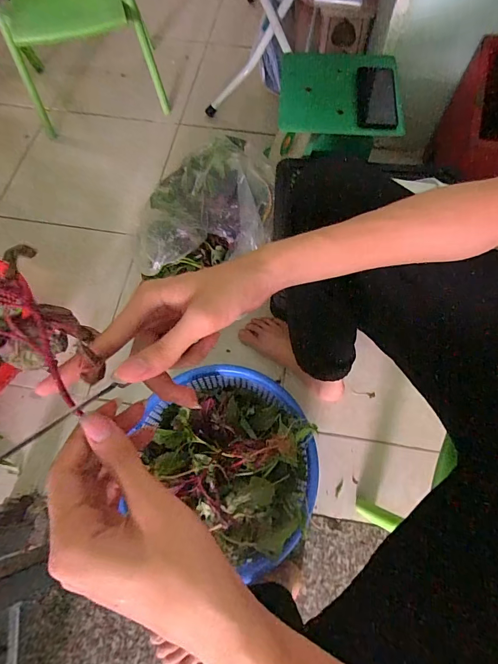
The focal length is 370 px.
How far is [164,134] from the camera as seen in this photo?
108.6 centimetres

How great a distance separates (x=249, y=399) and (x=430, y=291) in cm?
39.4

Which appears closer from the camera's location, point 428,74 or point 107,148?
point 428,74

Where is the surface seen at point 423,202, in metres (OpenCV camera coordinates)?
(0.153, -0.114, 0.306)

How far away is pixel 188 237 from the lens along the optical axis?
74.5cm

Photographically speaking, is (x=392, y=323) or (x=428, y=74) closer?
(x=392, y=323)

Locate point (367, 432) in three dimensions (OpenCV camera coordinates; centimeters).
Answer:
(24.4, 19.7, 77.2)

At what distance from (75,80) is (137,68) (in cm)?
21.8

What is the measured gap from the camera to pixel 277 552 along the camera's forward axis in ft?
1.99

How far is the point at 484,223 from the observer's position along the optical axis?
30.4 cm

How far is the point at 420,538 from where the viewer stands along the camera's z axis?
404 millimetres

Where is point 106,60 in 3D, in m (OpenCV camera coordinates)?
(-0.452, -0.873, 1.114)

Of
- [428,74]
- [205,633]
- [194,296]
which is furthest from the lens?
[428,74]

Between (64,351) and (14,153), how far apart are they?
44.51 inches

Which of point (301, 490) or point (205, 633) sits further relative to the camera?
point (301, 490)

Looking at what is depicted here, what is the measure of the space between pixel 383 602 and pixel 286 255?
0.34m

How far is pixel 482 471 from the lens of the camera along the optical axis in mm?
418

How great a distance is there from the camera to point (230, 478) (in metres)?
0.65

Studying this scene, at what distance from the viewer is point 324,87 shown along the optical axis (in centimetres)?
72.2

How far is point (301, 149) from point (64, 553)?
89.8 centimetres

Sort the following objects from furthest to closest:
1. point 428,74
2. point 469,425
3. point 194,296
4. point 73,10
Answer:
point 73,10 → point 428,74 → point 469,425 → point 194,296

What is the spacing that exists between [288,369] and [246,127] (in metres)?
0.79

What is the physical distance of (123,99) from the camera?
121.6cm
